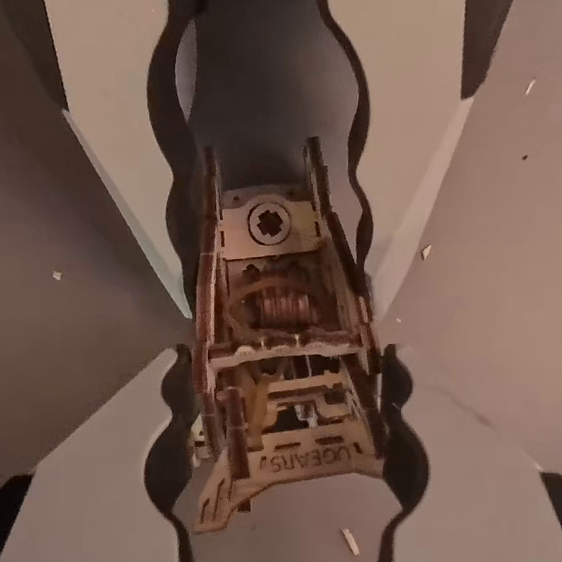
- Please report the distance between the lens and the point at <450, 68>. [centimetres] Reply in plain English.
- It's 12.0 cm away.
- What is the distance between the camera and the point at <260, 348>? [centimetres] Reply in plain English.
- It's roughly 13.8 cm from the lens.
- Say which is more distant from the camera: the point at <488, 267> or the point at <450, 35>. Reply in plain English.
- The point at <488, 267> lies farther out.
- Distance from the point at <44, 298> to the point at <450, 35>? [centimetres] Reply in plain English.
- 14.0 cm or so.
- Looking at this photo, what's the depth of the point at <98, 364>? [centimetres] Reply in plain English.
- Estimated at 18.9 cm.
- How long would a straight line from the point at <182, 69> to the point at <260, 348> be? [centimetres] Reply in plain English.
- approx 8.1 cm
